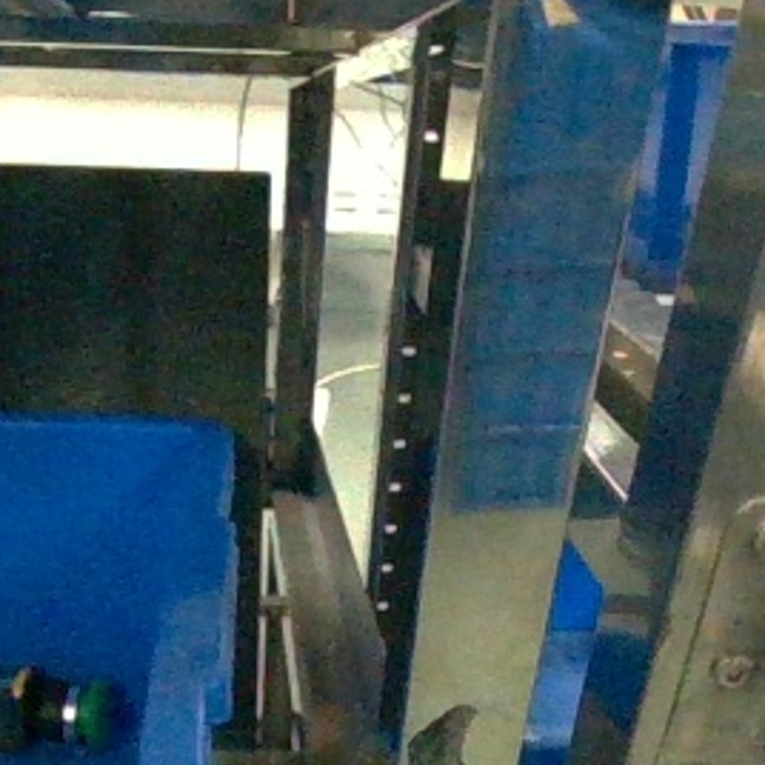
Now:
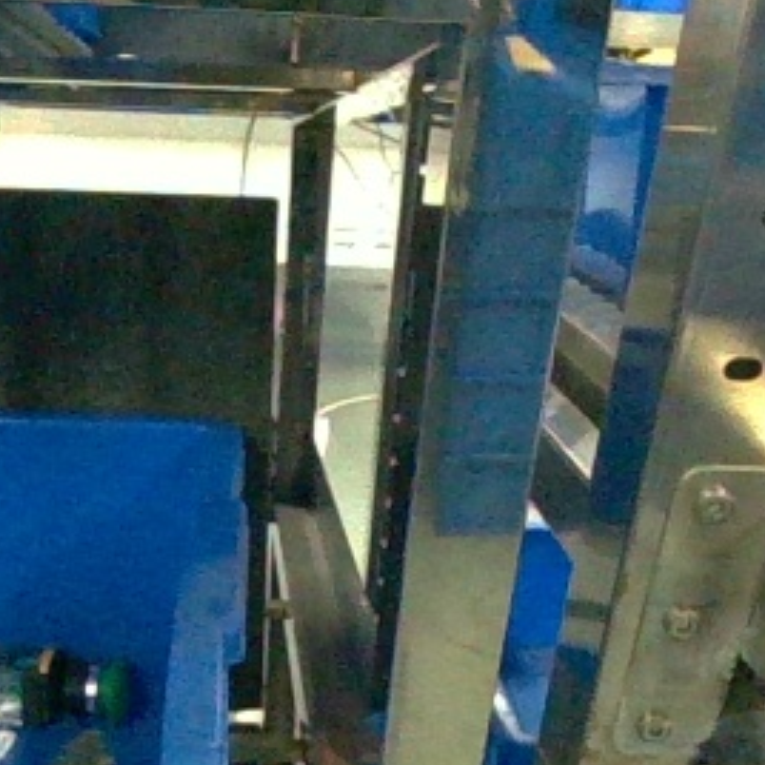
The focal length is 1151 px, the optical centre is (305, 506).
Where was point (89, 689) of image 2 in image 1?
[67, 713]
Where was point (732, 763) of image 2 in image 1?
on the gripper
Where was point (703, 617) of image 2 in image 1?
[757, 665]
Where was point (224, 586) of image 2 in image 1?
[208, 631]
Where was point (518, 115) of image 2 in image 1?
[562, 87]
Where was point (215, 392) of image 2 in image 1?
[204, 389]
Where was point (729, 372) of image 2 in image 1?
out of view
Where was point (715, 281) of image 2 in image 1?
out of view
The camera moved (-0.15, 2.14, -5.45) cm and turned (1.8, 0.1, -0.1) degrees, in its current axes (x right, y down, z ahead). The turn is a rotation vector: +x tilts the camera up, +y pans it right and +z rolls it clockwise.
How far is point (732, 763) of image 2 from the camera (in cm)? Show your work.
Match in image 1: it moves with the camera, so can't triangulate
Estimated depth ≈ 9.1 cm
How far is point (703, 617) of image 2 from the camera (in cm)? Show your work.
Match in image 1: (757, 665)
Lens distortion: small
With the camera's turn undone = (757, 665) rotated by (-1.8, -0.1, 0.1) degrees = (757, 703)
Disparity in y = 703 - 617 = 86 px
Pixels from centre = 703 - 506 = 197 px
Depth = (focal length · move down - pixels from centre · move ahead) / disparity = (1151 · 2.14 - 197 · (-5.45)) / 86 = (2463.14 - (-1073.65)) / 86 = 3536.79 / 86 = 41.1 cm
